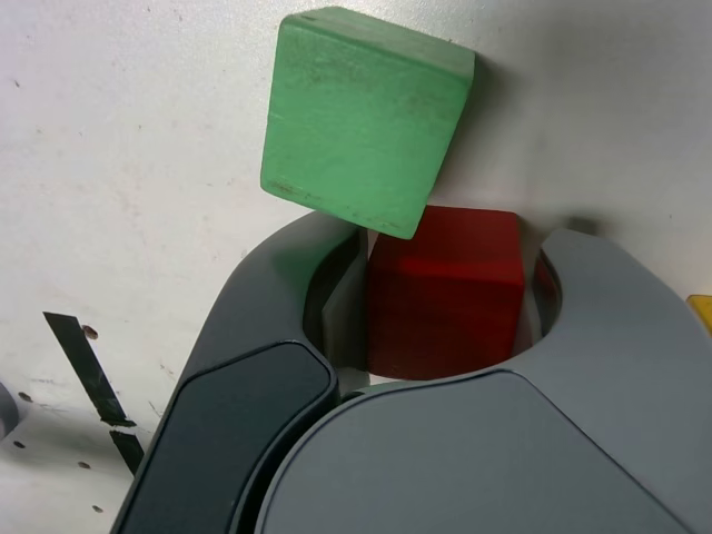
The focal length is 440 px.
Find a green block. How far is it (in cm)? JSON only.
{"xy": [369, 91], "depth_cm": 8.6}
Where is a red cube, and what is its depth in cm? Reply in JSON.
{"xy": [443, 288], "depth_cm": 10.9}
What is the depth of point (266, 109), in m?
0.133
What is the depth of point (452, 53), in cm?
9.8
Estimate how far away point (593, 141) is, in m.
0.118
